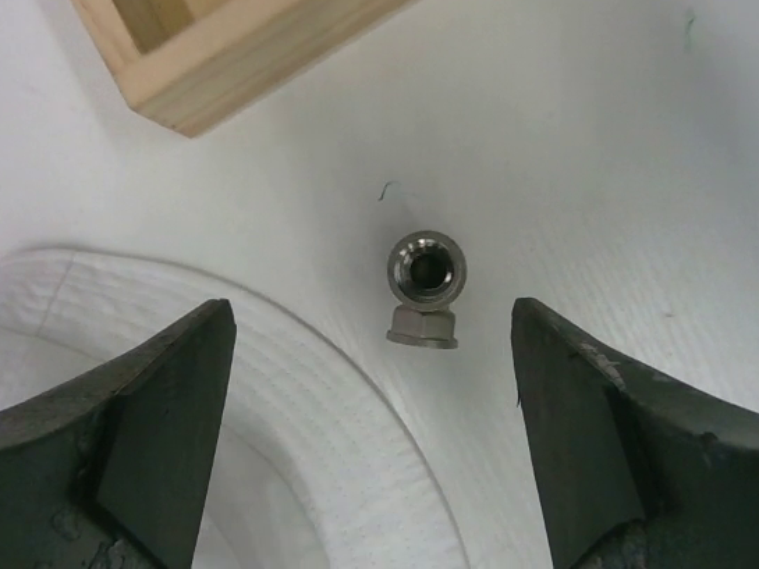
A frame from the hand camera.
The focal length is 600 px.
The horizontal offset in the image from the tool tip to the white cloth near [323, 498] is 2 centimetres to the left.
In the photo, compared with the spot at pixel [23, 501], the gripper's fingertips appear higher.
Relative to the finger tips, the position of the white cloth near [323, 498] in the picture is lower.
